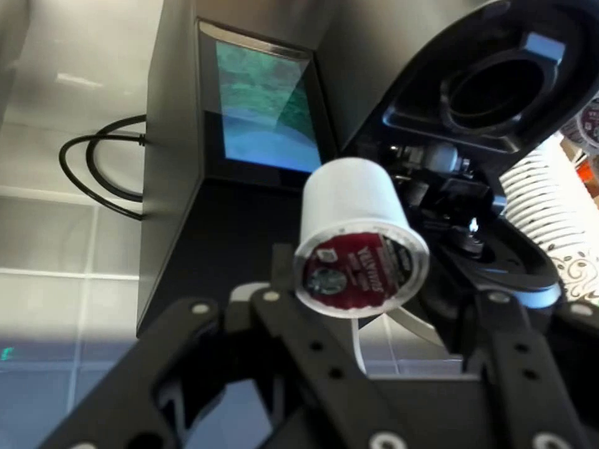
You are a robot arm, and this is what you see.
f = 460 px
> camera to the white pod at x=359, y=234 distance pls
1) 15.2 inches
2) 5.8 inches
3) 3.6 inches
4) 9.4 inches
2)
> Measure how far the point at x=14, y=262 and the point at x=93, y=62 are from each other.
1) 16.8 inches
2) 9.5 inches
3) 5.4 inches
2)
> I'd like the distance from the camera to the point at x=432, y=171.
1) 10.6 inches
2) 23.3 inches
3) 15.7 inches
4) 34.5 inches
1)
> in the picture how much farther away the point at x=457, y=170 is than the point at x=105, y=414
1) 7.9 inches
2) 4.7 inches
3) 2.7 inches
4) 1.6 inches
1)
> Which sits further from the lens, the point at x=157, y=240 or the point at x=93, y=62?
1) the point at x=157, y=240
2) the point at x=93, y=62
2)
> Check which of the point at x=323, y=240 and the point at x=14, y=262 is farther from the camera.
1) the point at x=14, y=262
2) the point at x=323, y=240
1)
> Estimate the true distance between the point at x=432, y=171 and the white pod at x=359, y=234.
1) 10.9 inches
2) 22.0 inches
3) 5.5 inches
3)
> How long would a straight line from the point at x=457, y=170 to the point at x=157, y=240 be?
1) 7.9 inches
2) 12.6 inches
1)
